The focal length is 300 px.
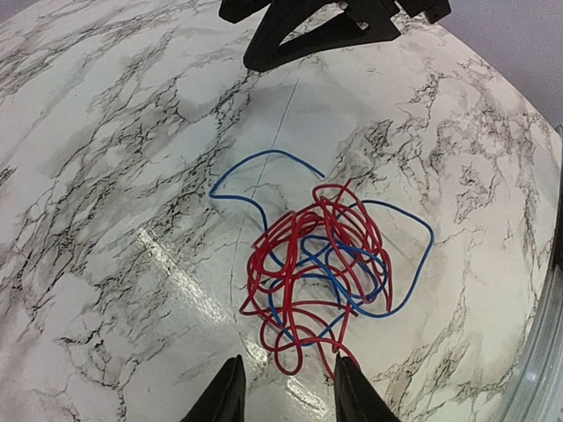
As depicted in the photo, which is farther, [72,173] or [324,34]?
[72,173]

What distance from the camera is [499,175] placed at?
0.787 feet

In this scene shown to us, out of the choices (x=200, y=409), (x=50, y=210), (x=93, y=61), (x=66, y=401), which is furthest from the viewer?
(x=93, y=61)

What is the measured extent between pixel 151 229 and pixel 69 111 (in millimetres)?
134

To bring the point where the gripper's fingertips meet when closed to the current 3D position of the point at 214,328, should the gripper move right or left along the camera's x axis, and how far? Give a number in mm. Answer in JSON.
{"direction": "left", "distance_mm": 40}

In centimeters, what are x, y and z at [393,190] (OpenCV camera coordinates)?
(7.7, -1.9, 20.4)

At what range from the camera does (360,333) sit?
0.159 m

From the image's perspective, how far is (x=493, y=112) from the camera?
28.5 cm

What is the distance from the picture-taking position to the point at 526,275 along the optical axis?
0.655 ft

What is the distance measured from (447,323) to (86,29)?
428mm

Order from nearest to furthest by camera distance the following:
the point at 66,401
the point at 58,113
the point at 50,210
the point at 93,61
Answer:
the point at 66,401 → the point at 50,210 → the point at 58,113 → the point at 93,61

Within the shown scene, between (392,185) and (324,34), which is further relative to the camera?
(392,185)

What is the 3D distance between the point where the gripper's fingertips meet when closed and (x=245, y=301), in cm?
6.7

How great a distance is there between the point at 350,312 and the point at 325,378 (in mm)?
41

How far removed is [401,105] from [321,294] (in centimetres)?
18.9

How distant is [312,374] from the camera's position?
0.478ft

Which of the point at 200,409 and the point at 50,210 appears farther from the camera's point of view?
the point at 50,210

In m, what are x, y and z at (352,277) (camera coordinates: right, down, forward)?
(0.039, 0.036, 0.171)

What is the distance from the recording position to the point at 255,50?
0.424ft

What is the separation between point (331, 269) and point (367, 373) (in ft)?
0.215

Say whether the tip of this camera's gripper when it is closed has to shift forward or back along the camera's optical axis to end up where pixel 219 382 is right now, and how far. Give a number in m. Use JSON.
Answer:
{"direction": "back", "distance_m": 0.019}

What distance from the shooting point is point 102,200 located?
162mm

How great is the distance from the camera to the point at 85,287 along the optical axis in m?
0.140

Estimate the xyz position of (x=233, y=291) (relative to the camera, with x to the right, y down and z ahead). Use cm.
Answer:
(-2.9, 4.1, 15.7)

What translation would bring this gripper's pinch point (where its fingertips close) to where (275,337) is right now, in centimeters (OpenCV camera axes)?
(-0.7, 1.1, 5.8)

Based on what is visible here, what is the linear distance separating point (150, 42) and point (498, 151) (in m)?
0.366

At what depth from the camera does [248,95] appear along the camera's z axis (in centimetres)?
21.6
